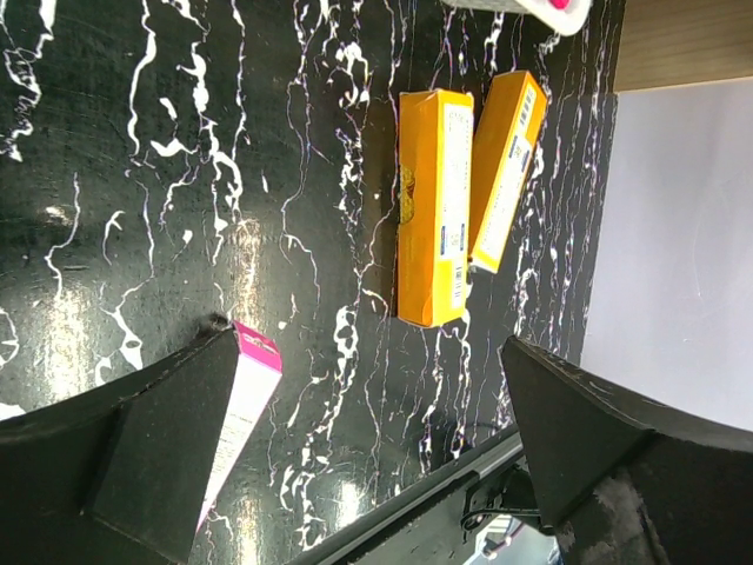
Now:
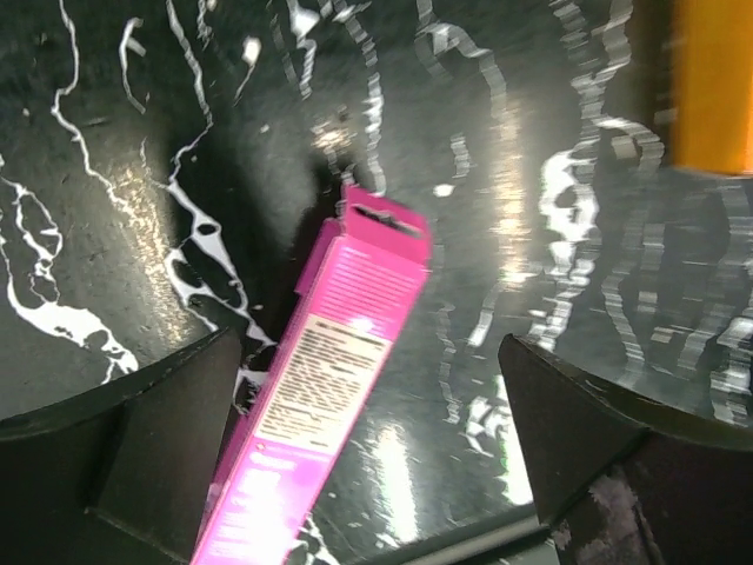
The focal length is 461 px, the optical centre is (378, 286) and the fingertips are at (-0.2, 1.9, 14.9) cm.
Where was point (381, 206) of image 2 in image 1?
[254, 335]
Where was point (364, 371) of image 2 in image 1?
[239, 441]
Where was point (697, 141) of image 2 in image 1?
[407, 306]
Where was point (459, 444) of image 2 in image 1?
[273, 504]
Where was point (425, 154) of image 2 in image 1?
[274, 304]
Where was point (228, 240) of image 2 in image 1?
[144, 352]
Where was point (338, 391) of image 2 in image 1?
[221, 457]
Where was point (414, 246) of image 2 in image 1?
[276, 360]
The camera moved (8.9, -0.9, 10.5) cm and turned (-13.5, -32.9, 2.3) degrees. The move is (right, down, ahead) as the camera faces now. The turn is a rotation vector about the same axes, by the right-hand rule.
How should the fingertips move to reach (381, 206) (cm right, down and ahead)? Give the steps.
Same point in image 1: (254, 335)
Lens distortion: small
Corrected for the turn = (254, 335) rotated by (13.5, 32.9, -2.3) degrees = (528, 222)
Disparity in x = 528 − 381 = 147 px
Pixels from centre = 528 − 378 = 150 px
Depth = (focal length × move right − pixels from centre × move ahead) / disparity = (461 × 8.9 − 150 × 10.5) / 147 = (4102.9 − 1575) / 147 = 2527.9 / 147 = 17.2 cm
Right of the camera = (x − centre x) × depth / focal length = (381 − 378) × 17.2 / 461 = 0.1 cm
Down from the camera = (y − centre y) × depth / focal length = (206 − 286) × 17.2 / 461 = -3.0 cm
From the fingertips = (right, down, depth) − fingertips = (0.1, -3.0, 17.2) − (-0.2, 1.9, 14.9) = (0.3, -4.9, 2.3) cm
Between the fingers? no
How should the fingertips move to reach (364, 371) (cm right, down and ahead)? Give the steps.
Same point in image 1: (239, 441)
Lens distortion: small
Corrected for the turn = (239, 441) rotated by (13.5, 32.9, -2.3) degrees = (517, 324)
Disparity in x = 517 − 364 = 153 px
Pixels from centre = 517 − 378 = 139 px
Depth = (focal length × move right − pixels from centre × move ahead) / disparity = (461 × 8.9 − 139 × 10.5) / 153 = (4102.9 − 1459.5) / 153 = 2643.4 / 153 = 17.3 cm
Right of the camera = (x − centre x) × depth / focal length = (364 − 378) × 17.3 / 461 = -0.5 cm
Down from the camera = (y − centre y) × depth / focal length = (371 − 286) × 17.3 / 461 = 3.2 cm
From the fingertips = (right, down, depth) − fingertips = (-0.5, 3.2, 17.3) − (-0.2, 1.9, 14.9) = (-0.3, 1.3, 2.4) cm
Between the fingers? no
